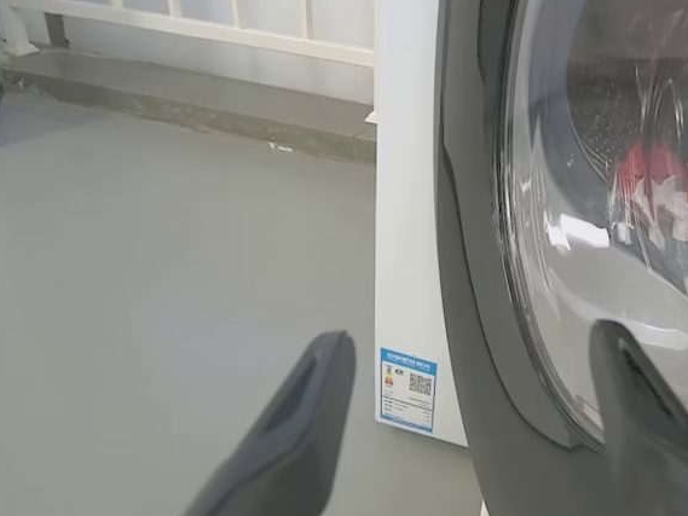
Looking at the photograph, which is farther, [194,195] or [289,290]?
[194,195]

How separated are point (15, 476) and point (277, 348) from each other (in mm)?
307

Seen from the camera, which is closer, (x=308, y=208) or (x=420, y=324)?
(x=420, y=324)

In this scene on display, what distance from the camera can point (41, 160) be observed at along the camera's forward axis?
56.58 inches

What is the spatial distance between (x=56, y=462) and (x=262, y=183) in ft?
2.267

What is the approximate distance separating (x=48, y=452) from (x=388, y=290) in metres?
0.417

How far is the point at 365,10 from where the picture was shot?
116.0 centimetres

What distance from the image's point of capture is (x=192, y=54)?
1467 millimetres

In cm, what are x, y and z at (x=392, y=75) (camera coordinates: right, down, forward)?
(3.9, -14.9, 48.2)

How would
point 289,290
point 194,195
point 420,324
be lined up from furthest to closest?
point 194,195
point 289,290
point 420,324

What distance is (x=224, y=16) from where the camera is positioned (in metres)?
1.316

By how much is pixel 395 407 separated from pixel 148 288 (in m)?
0.490

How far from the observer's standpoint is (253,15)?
128.1 centimetres

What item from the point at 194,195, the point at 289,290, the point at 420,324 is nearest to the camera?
the point at 420,324

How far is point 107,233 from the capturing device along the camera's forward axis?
1142 mm

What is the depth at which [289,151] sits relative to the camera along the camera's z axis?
1397 millimetres

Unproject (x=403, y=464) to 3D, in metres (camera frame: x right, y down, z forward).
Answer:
(0.067, 0.232, 0.667)

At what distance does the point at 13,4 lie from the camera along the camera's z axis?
59.52 inches

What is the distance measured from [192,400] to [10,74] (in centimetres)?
116.4

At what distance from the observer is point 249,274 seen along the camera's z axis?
100.6cm

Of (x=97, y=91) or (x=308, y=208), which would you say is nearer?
(x=308, y=208)

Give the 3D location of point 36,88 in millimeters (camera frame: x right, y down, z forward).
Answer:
(-764, -432, 1673)

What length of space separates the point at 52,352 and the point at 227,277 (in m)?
0.251
